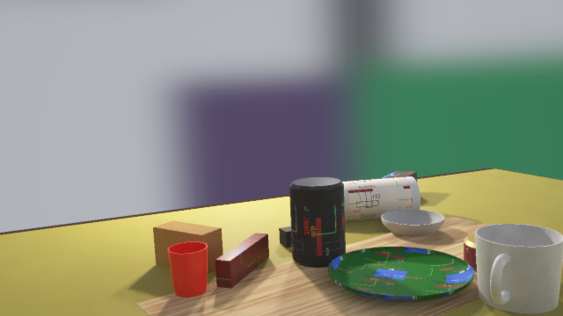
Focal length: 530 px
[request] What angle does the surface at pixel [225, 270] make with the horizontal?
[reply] 90 deg
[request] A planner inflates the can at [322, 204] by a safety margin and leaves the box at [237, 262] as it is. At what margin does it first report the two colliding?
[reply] 3 centimetres
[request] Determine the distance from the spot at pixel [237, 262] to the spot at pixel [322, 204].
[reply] 13 centimetres
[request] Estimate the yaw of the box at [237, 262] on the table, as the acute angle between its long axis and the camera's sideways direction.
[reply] 69 deg
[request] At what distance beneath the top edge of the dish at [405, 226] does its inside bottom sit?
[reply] 2 centimetres
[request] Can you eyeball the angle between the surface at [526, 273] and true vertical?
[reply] 3 deg
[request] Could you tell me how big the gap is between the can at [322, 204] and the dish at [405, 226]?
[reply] 11 centimetres
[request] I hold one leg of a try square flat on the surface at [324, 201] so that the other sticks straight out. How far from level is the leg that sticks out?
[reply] 0 deg
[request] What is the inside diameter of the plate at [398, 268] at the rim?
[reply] 17 centimetres
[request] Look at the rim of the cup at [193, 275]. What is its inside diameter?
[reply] 4 centimetres
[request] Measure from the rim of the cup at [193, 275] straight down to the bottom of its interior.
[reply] 5 centimetres
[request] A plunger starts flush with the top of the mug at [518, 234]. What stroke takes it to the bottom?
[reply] 7 centimetres
